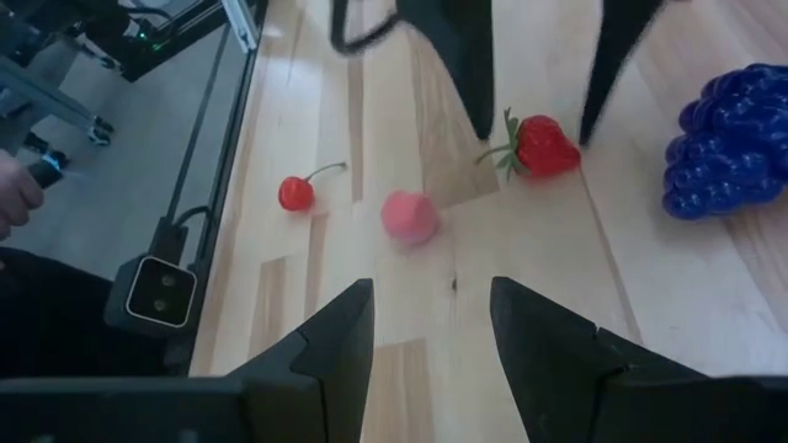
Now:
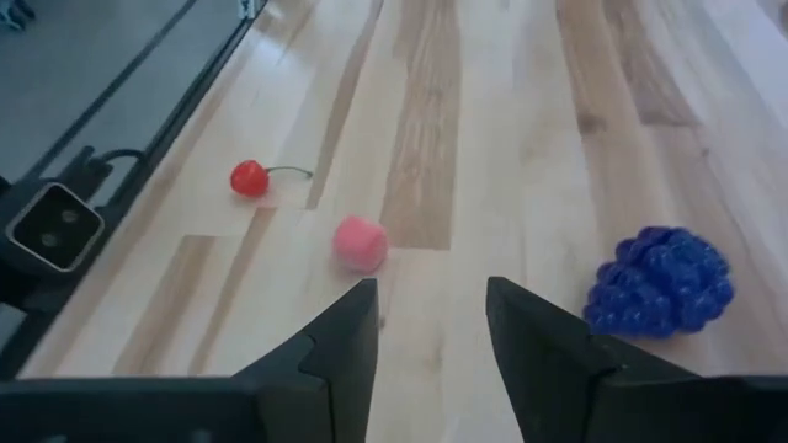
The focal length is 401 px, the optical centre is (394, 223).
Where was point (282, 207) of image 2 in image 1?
[333, 208]
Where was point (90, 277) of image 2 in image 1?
[202, 325]
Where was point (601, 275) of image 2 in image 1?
[670, 155]
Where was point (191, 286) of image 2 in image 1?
[279, 306]
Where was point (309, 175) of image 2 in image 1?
[344, 167]
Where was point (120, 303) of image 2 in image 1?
[230, 339]
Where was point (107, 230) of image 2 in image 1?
[202, 282]
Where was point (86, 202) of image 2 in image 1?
[177, 264]
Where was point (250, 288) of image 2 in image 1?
[328, 292]
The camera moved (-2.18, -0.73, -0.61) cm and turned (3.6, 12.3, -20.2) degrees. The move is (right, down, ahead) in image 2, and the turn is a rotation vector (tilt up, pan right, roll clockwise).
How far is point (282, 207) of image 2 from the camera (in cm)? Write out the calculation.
Match in image 1: (333, 208)
Lens distortion: small
With the camera's turn undone = (333, 208) rotated by (-3.6, -12.3, 20.2) degrees = (248, 196)
Shift in x = 248 − 282 = -34 px
Pixels from centre = 248 − 394 = -146 px
Depth = (focal length × move right − pixels from centre × move ahead) / shift = (401 × (-2.18) − (-146) × (-0.61)) / (-34) = (-874.18 − 89.06) / (-34) = -963.24 / (-34) = 28.3 cm
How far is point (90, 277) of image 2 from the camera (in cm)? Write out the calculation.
Match in image 1: (202, 325)
Lens distortion: small
With the camera's turn undone = (202, 325) rotated by (-3.6, -12.3, 20.2) degrees = (46, 267)
Shift in x = 46 − 90 = -44 px
Pixels from centre = 46 − 394 = -348 px
Depth = (focal length × move right − pixels from centre × move ahead) / shift = (401 × (-2.18) − (-348) × (-0.61)) / (-44) = (-874.18 − 212.28) / (-44) = -1086.46 / (-44) = 24.7 cm
